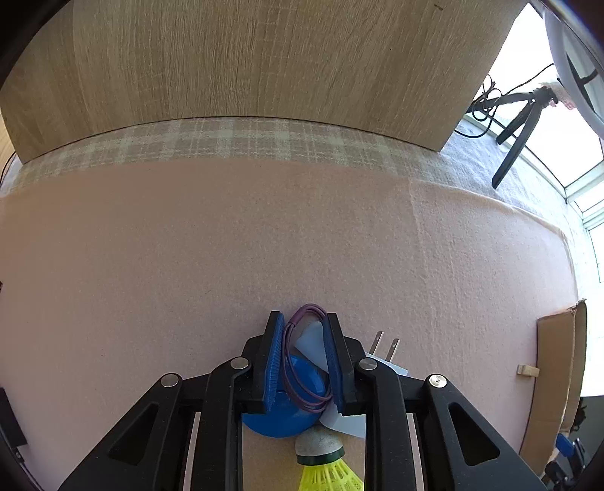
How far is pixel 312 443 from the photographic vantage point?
100mm

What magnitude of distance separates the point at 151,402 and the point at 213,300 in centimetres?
8.4

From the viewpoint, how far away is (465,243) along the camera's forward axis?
19.2 centimetres

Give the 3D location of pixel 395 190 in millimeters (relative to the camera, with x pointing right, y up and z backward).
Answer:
(80, 61, -190)

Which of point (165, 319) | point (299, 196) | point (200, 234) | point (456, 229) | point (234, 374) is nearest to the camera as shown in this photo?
point (234, 374)

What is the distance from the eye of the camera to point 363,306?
0.153 metres

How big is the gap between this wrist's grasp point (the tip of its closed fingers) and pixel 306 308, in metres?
0.012

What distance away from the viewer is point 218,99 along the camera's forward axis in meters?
0.146

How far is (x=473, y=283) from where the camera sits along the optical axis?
181mm

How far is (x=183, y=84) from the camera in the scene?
0.125 metres

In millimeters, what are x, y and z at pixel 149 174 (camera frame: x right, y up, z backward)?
(-125, 68, -149)

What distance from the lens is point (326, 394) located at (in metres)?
0.108

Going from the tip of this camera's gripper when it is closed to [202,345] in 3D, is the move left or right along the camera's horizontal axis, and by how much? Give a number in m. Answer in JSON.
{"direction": "left", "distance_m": 0.061}

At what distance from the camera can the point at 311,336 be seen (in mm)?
128

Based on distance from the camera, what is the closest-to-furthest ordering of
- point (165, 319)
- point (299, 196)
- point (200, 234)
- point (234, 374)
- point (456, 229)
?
point (234, 374) → point (165, 319) → point (200, 234) → point (299, 196) → point (456, 229)

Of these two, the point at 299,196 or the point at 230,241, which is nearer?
the point at 230,241

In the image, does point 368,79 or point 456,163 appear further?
point 456,163

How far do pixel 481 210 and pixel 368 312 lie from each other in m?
0.202

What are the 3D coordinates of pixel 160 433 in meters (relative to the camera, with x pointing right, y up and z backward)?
(-0.041, -0.049, -0.042)

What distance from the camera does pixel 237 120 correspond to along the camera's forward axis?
0.178 metres

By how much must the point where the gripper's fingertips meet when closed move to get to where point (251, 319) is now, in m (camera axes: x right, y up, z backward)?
(-0.032, -0.002, -0.006)

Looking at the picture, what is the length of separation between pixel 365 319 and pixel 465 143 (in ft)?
1.044

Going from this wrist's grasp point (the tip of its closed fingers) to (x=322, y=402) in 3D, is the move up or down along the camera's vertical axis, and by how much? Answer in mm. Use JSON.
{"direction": "down", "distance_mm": 39}

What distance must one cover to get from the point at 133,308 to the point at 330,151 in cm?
19.7

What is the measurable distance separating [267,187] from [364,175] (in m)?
0.085

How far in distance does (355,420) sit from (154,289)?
144mm

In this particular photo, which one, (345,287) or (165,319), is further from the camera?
(345,287)
